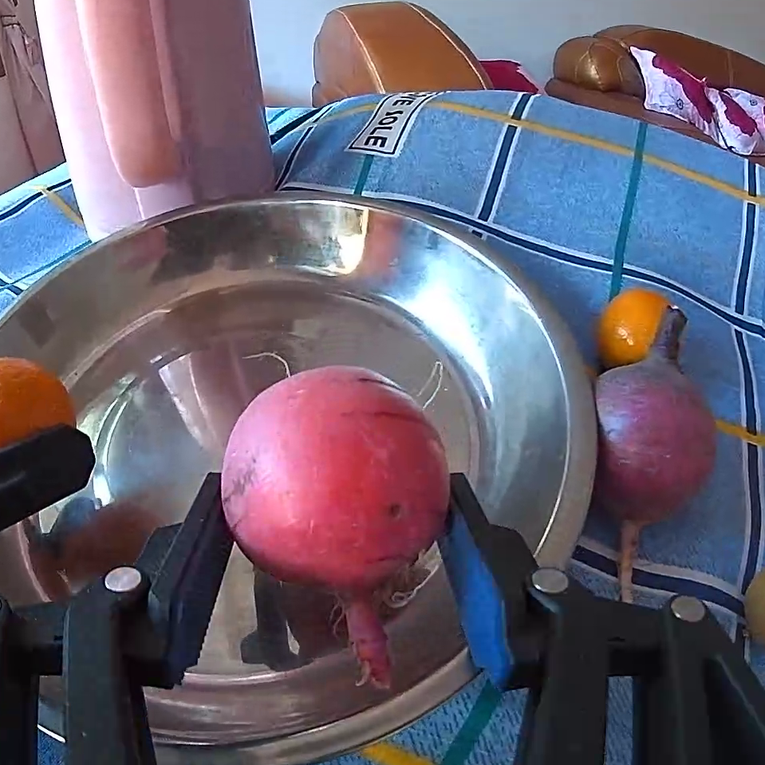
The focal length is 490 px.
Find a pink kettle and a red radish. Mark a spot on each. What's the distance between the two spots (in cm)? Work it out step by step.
Pink kettle: at (143, 49), depth: about 15.4 cm
Red radish: at (333, 471), depth: about 8.5 cm
Gap across the image: about 16.0 cm
Depth gap = 15.4 - 8.5 = 6.9 cm
Total distance = sqrt(gap across the image^2 + depth gap^2) = sqrt(16.0^2 + 6.9^2) = 17.4 cm
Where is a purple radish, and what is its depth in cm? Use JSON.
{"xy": [657, 439], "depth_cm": 11.2}
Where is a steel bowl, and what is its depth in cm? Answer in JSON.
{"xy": [518, 321], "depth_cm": 16.2}
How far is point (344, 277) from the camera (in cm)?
22.5
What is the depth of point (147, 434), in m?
0.18
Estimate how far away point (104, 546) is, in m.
0.14
